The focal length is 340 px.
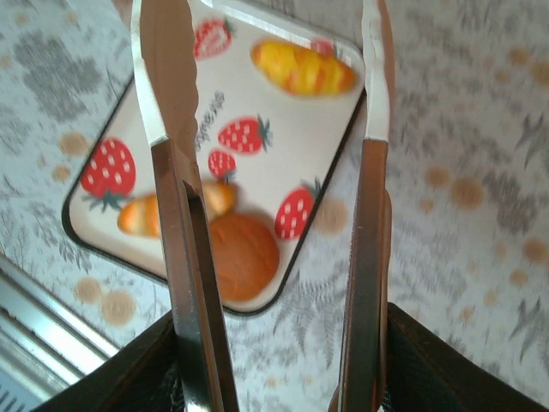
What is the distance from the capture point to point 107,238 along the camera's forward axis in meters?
0.38

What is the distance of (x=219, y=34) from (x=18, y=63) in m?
0.25

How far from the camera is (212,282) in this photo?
0.09 m

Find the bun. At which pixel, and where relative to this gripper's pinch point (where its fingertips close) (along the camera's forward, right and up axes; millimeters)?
(244, 258), offset (240, -33, -18)

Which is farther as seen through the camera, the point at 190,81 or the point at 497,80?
the point at 497,80

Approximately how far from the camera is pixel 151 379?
67 mm

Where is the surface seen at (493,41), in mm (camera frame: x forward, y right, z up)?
(433, 286, 219)

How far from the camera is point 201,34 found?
41.8 centimetres

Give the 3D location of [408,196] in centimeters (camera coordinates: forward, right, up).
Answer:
(40.3, 16.1, 1.6)

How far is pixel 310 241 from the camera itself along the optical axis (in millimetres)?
393

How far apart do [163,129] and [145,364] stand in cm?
6.1

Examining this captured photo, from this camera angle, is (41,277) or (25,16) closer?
(41,277)

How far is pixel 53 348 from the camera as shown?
0.37 meters

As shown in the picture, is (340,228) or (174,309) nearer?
(174,309)

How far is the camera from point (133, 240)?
0.38 m

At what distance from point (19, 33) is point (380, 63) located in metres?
0.51

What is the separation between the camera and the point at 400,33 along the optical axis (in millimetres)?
431

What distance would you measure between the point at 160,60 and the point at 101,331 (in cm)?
36.4
